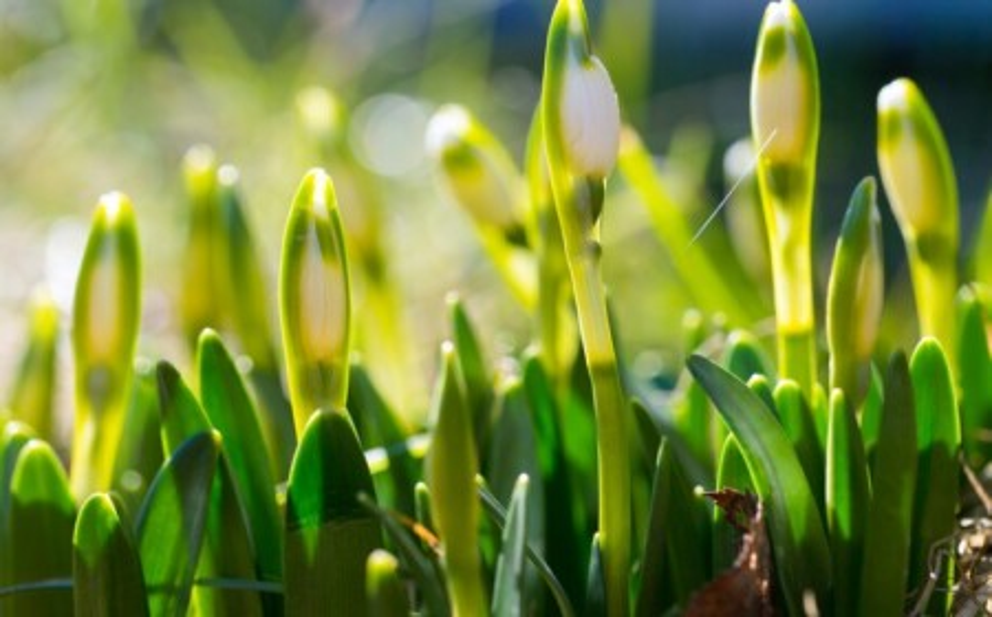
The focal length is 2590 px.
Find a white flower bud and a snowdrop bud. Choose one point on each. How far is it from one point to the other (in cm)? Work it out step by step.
White flower bud: pixel (913, 161), depth ≈ 45.7 cm
Snowdrop bud: pixel (316, 300), depth ≈ 40.4 cm
Difference across the image ≈ 10.5 cm
Depth difference = 45.7 - 40.4 = 5.3 cm
Total distance = √(difference across the image² + depth difference²) = √(10.5² + 5.3²) = 11.8 cm
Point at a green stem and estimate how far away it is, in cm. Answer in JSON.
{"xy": [792, 267], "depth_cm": 44.1}
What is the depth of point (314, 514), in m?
0.399
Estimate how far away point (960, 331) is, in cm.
48.3
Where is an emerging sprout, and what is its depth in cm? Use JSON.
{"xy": [104, 340], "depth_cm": 44.4}
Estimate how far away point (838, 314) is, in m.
0.437
